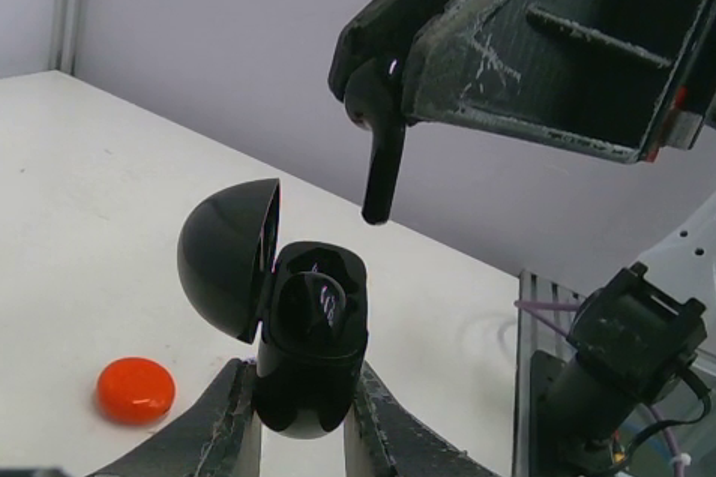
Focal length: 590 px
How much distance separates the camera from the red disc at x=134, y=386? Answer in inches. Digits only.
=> 14.5
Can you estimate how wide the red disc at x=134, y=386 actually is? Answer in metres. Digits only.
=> 0.048
